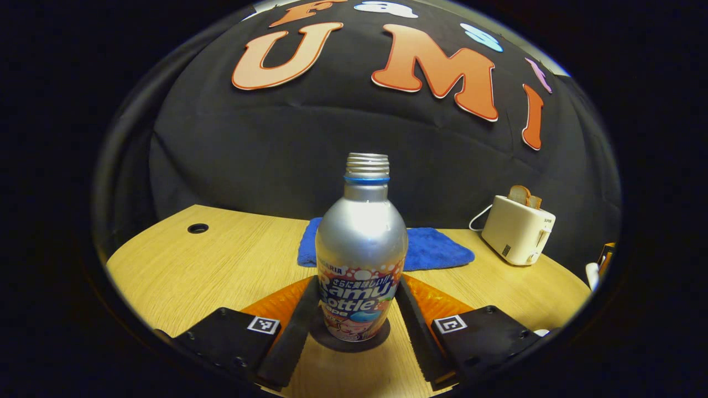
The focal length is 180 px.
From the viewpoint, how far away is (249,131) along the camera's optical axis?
0.305 meters

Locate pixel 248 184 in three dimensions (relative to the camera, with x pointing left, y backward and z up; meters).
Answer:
(0.239, -0.347, 0.044)

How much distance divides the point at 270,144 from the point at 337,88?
7.48 inches

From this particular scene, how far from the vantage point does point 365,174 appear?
94mm

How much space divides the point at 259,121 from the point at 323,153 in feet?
0.550

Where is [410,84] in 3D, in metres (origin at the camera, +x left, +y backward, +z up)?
(-0.120, -0.286, 0.285)

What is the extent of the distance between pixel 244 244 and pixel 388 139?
1.171 feet

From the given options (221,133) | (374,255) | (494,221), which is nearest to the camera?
(374,255)

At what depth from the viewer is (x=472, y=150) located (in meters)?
0.371

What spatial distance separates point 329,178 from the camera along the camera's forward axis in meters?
0.360

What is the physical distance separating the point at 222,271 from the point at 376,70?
19.29 inches

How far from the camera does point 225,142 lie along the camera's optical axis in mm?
306

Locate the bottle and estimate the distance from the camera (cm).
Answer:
[360,254], 8.8 cm

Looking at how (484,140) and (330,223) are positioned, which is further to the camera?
(484,140)

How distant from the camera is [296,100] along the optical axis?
0.289m

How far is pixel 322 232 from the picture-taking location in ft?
0.324

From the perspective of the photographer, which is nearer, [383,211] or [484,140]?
[383,211]

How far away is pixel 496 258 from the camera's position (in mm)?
295
